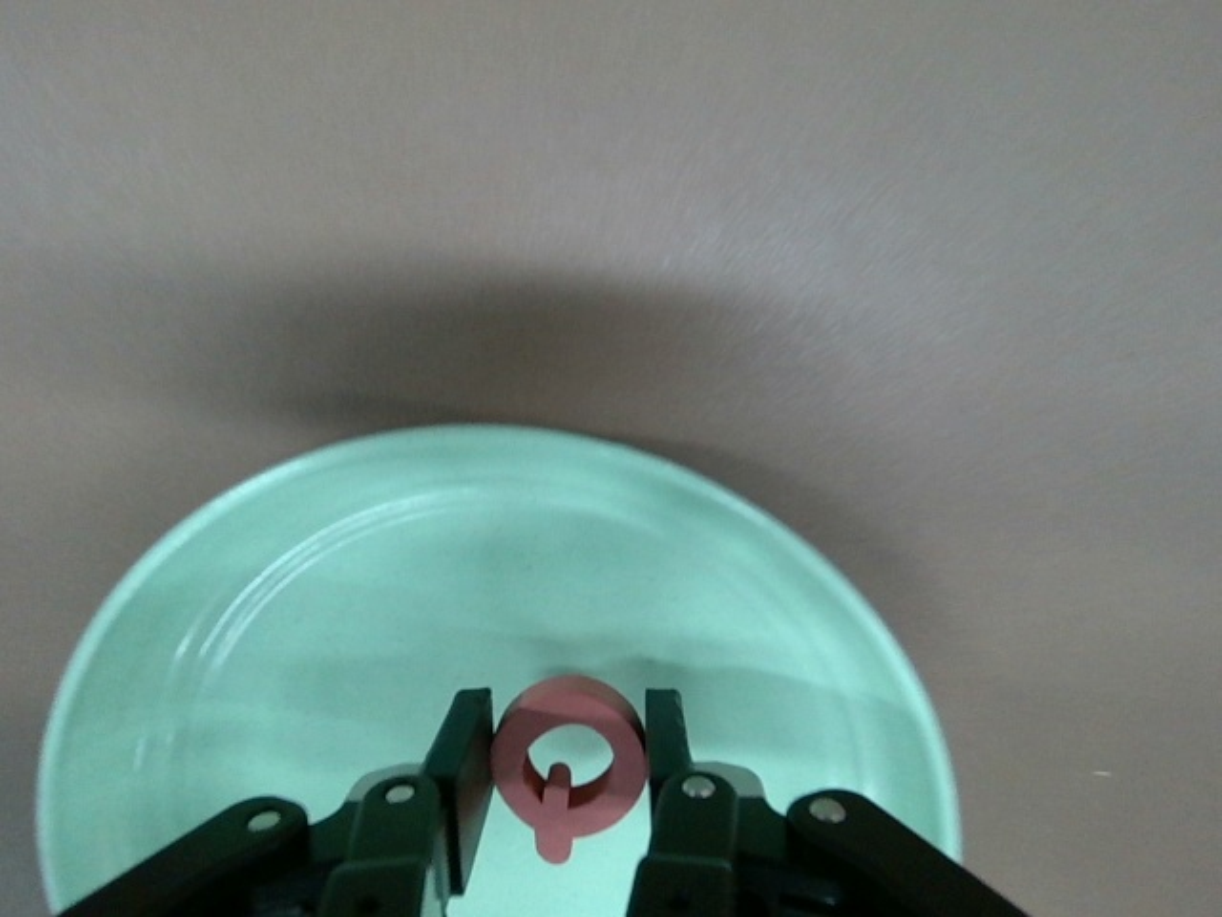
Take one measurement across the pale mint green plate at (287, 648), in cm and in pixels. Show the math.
Physical size: about 16.4 cm
Edge pixels: (65, 678), (885, 629)
Size in the image = sqrt((885 - 65)^2 + (678 - 629)^2) = 821 px
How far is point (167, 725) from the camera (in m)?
0.166
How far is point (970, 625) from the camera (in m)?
0.170
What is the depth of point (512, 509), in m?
0.159
